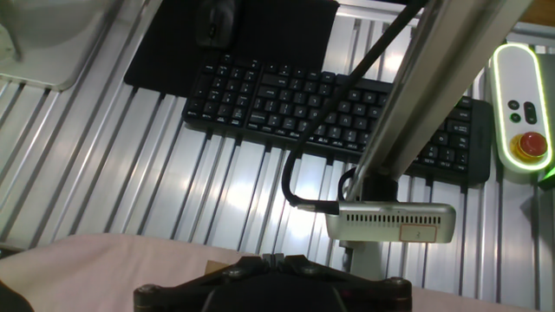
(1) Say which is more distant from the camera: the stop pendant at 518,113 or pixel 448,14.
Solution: the stop pendant at 518,113
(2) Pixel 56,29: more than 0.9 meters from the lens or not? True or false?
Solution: false
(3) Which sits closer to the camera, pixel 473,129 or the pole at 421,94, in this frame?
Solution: the pole at 421,94
